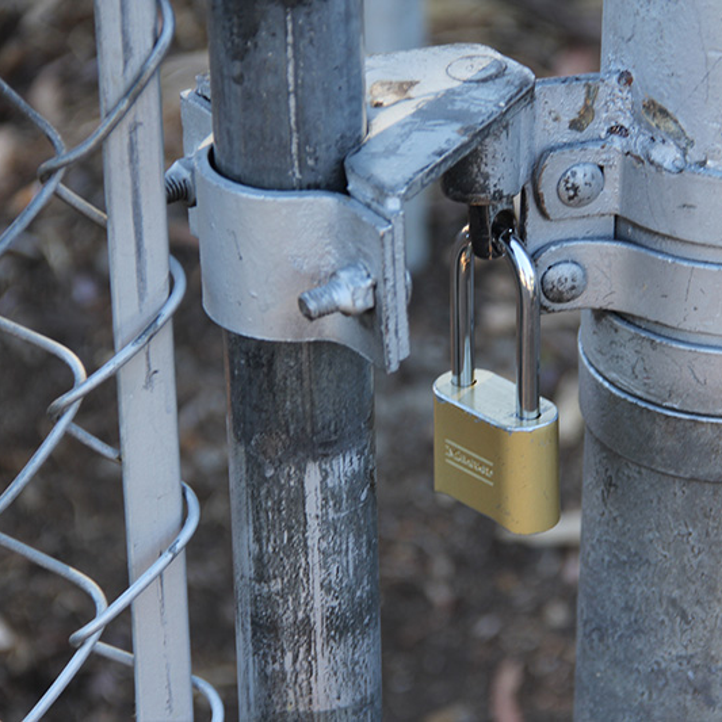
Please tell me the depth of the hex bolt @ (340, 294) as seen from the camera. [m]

0.562 metres

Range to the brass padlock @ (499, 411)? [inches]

26.6 inches

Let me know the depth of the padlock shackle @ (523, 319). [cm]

63.9 centimetres

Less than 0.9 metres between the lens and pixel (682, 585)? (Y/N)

Y

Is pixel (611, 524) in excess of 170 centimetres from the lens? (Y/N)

N

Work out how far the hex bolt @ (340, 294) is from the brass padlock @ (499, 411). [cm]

12.9 centimetres

